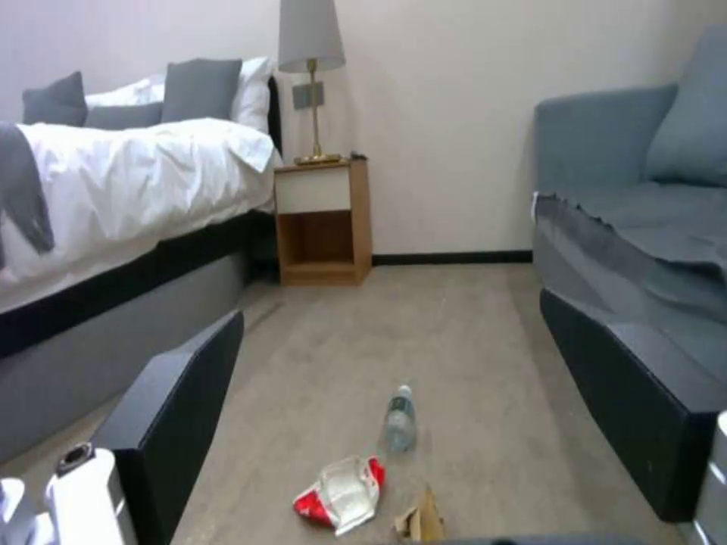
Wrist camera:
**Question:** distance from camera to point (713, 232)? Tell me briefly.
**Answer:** The depth of point (713, 232) is 58 centimetres.

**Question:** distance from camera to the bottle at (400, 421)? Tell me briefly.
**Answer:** The depth of the bottle at (400, 421) is 73 centimetres.

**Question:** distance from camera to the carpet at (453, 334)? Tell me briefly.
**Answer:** The depth of the carpet at (453, 334) is 122 centimetres.

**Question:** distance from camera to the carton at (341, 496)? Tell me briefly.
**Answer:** The depth of the carton at (341, 496) is 62 centimetres.

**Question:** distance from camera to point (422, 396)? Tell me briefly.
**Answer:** The depth of point (422, 396) is 92 centimetres.

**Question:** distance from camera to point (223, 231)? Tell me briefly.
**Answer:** The depth of point (223, 231) is 149 centimetres.

